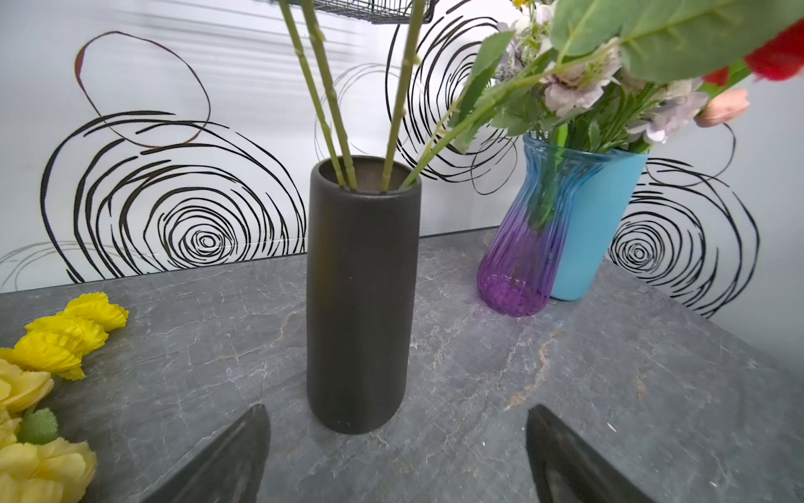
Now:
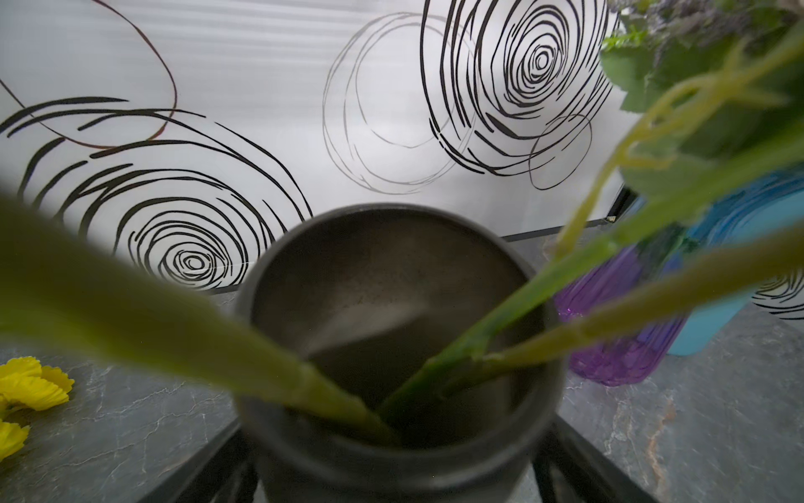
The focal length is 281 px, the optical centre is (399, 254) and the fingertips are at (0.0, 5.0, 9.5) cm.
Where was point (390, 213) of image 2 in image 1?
[361, 159]
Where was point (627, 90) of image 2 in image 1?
[509, 124]
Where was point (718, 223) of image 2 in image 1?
[563, 195]
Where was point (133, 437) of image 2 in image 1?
[178, 347]
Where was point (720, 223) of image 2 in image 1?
[564, 195]
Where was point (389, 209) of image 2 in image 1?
[360, 157]
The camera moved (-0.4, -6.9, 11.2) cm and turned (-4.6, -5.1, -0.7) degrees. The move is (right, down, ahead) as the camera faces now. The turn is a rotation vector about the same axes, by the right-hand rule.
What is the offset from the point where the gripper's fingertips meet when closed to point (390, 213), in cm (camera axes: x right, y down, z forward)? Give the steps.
Match in image 1: (361, 159)
Lens distortion: small, but non-square pixels can throw off triangulation
Depth ~ 8.9 cm
Right of the camera = (x - centre x) * depth / focal length = (390 - 399) * 8.9 / 281 = -0.3 cm
Down from the camera = (y - centre y) * depth / focal length = (213 - 254) * 8.9 / 281 = -1.3 cm
From the fingertips = (right, down, depth) - fingertips = (-0.3, -1.3, 8.9) - (0.0, 5.0, 9.5) = (-0.3, -6.3, -0.6) cm
Is that point where the fingertips would close? no
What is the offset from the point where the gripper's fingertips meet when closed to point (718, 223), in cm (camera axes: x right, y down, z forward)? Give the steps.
Match in image 1: (563, 195)
Lens distortion: small
Corrected for the turn = (563, 195) rotated by (4.6, 5.1, 0.7) degrees = (603, 169)
Shift in x = 603 - 718 = -115 px
Pixels from centre = 603 - 399 = 204 px
Depth = (focal length * move right - pixels from centre * move ahead) / shift = (281 * (-0.4) - 204 * 11.2) / (-115) = (-112.4 - 2284.8) / (-115) = -2397.2 / (-115) = 20.8 cm
Right of the camera = (x - centre x) * depth / focal length = (718 - 399) * 20.8 / 281 = 23.6 cm
Down from the camera = (y - centre y) * depth / focal length = (223 - 254) * 20.8 / 281 = -2.3 cm
From the fingertips = (right, down, depth) - fingertips = (23.6, -2.3, 20.8) - (0.0, 5.0, 9.5) = (23.6, -7.3, 11.3) cm
Is that point where the fingertips would close? no
